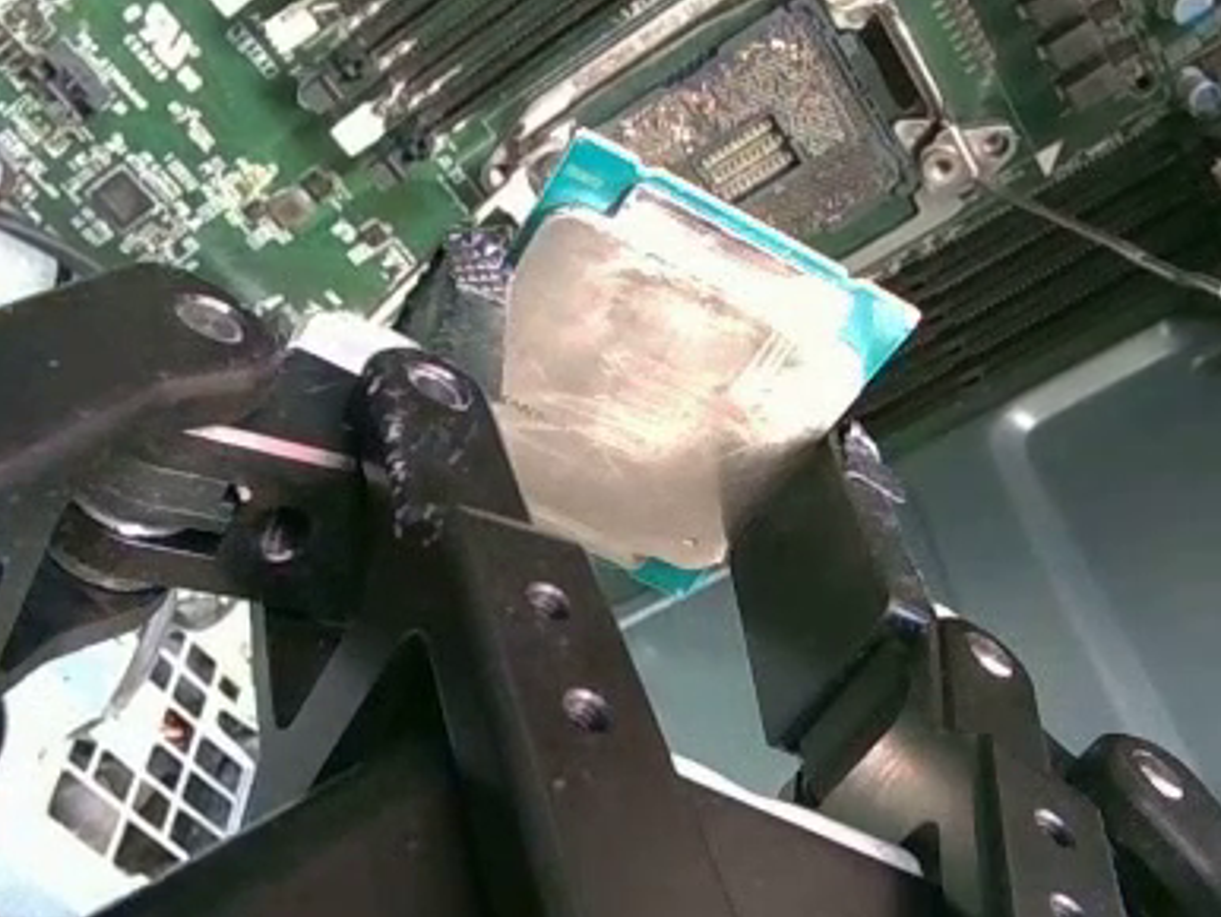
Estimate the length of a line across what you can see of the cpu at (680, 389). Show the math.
True size ≈ 3.9 cm
Edges: (504, 292), (792, 451)
Size in the image = √((792 − 504)² + (451 − 292)²) = 329 px
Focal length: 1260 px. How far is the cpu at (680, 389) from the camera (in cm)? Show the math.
Depth = focal length × true size ÷ size in the image = 1260 × 3.9 ÷ 329 = 14.9 cm
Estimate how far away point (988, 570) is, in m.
0.279
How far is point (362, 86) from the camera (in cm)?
26.1
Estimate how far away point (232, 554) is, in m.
0.105
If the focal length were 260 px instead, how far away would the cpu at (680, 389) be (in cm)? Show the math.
Depth = focal length × true size ÷ size in the image = 260 × 3.9 ÷ 329 = 3.1 cm
